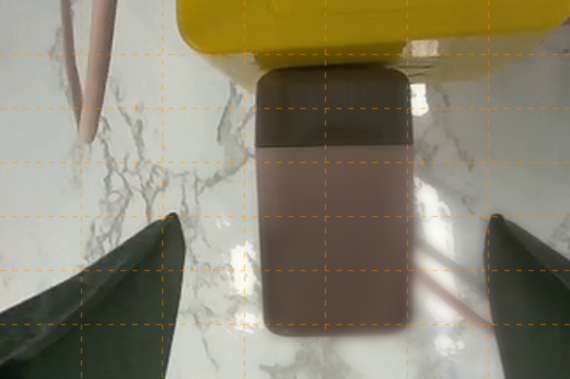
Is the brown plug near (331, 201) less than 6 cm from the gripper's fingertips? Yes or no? yes
